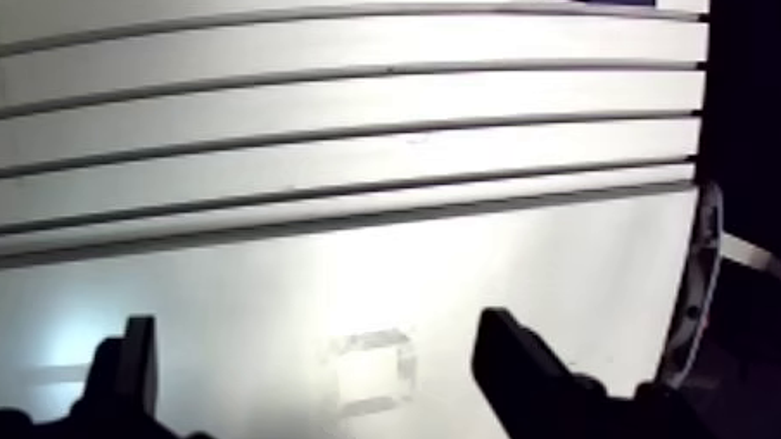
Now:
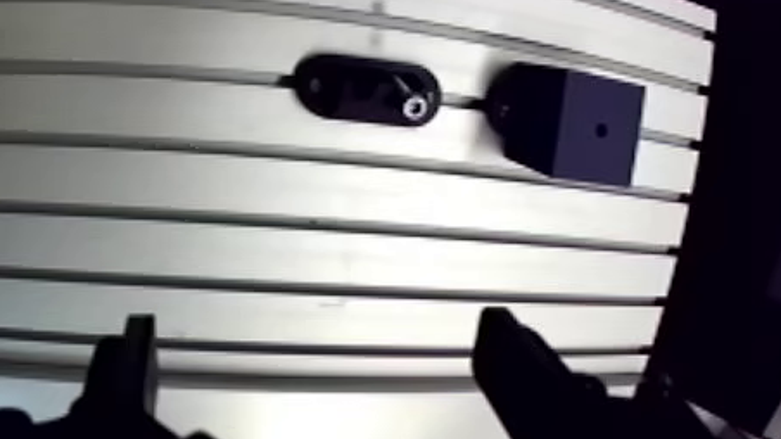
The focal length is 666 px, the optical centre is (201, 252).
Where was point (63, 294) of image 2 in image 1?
[177, 167]
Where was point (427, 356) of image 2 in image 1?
[504, 180]
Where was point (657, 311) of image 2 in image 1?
[696, 122]
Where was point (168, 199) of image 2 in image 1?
[261, 65]
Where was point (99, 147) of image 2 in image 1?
[192, 29]
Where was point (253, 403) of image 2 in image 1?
[357, 240]
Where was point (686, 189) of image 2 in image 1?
[704, 9]
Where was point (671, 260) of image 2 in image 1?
[701, 74]
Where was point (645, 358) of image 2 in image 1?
[692, 166]
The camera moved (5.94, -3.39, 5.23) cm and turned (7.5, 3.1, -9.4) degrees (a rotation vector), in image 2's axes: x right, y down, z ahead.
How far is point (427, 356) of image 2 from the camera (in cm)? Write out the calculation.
Match in image 1: (504, 180)
Lens distortion: too large to triangulate
Depth by eye: about 51.7 cm
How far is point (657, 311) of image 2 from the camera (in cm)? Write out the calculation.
Match in image 1: (696, 122)
Lens distortion: too large to triangulate
Depth by eye: about 51.6 cm
